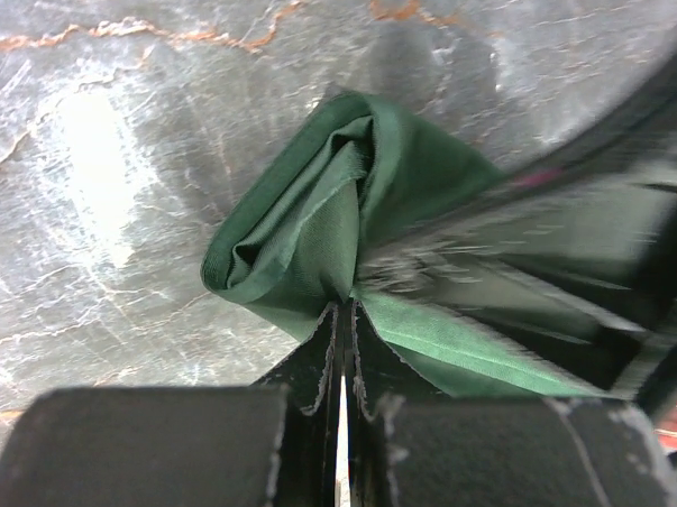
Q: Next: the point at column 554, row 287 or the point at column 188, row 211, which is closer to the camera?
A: The point at column 554, row 287
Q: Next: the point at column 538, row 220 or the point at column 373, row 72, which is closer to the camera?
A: The point at column 538, row 220
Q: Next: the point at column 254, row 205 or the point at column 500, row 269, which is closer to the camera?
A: The point at column 500, row 269
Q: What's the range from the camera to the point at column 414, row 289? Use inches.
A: 5.0 in
